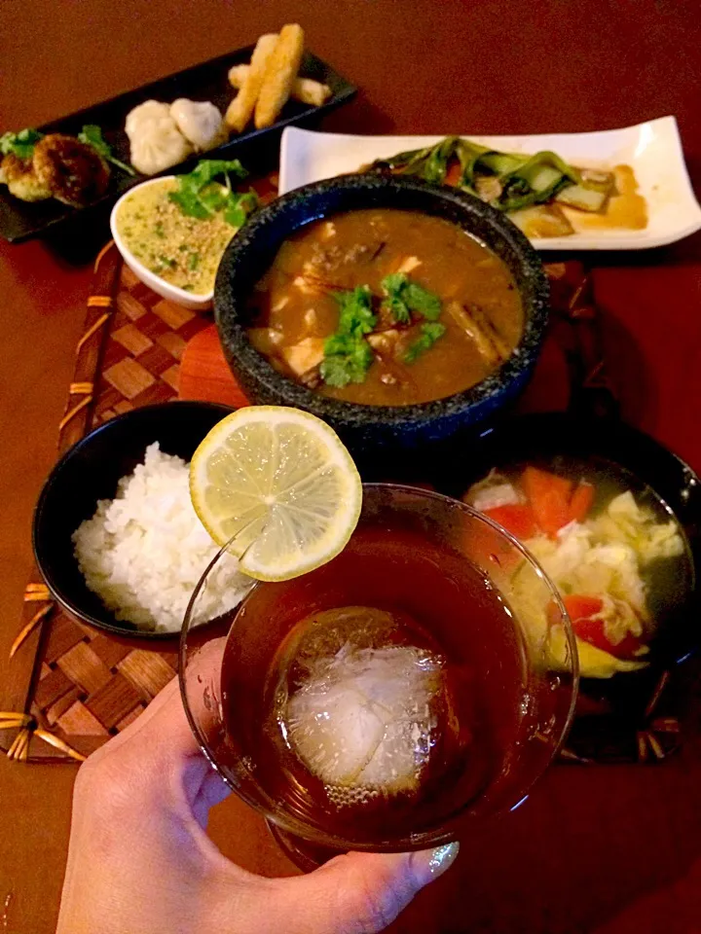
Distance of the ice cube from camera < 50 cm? Yes
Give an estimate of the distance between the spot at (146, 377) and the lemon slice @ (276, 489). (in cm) 17.5 cm
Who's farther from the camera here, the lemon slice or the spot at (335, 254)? The spot at (335, 254)
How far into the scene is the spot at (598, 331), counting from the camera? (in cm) 50.1 cm
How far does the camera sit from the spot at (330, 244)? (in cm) 48.7 cm
